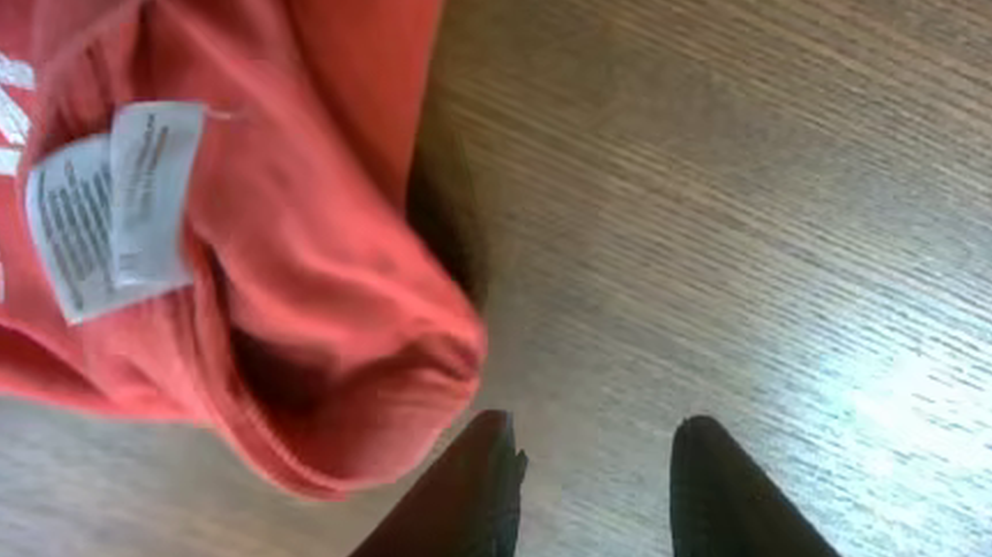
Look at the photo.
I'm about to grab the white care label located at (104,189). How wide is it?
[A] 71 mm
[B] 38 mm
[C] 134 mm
B
